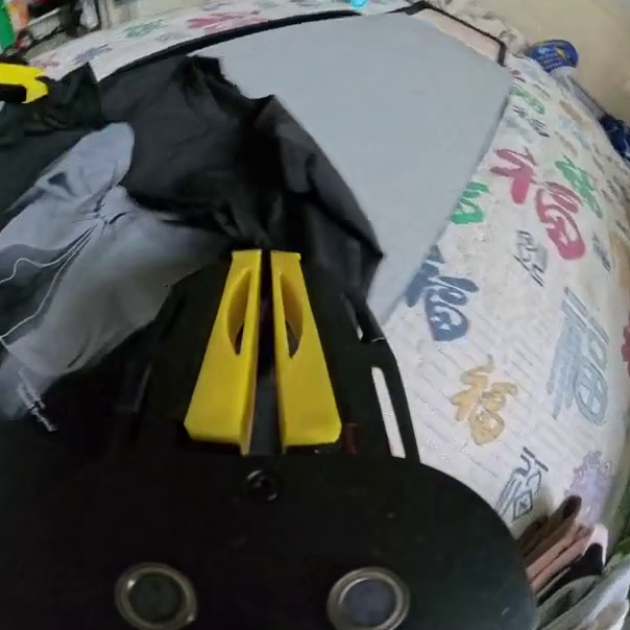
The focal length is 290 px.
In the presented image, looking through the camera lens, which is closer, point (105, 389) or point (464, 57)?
point (105, 389)

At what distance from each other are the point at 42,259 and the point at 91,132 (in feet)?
0.782

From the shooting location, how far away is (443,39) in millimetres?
845

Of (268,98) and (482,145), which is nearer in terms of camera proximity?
(268,98)

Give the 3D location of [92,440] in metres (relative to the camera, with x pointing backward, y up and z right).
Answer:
(-0.223, -0.135, -0.207)

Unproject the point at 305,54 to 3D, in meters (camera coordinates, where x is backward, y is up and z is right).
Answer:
(-0.518, 0.606, 0.003)

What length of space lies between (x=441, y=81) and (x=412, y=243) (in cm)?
62.6

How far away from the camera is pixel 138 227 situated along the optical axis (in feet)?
0.956

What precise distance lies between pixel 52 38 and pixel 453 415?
4076 millimetres

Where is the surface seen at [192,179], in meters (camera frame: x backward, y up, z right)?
(-0.324, 0.171, -0.155)

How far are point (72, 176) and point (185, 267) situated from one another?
0.238 metres

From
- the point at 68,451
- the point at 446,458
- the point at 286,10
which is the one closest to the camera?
the point at 68,451

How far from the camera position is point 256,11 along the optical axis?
0.642 metres

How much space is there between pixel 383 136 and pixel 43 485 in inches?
26.93

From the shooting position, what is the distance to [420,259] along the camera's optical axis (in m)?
0.380

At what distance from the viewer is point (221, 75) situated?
0.388 meters

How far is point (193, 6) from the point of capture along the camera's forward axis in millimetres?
611

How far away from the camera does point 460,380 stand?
34.4 cm

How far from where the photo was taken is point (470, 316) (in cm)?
37.5

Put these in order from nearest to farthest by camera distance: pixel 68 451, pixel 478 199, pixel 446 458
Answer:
1. pixel 68 451
2. pixel 446 458
3. pixel 478 199

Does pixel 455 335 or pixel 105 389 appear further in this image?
pixel 455 335

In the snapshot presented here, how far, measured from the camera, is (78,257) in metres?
0.261

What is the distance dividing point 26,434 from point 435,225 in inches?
22.72
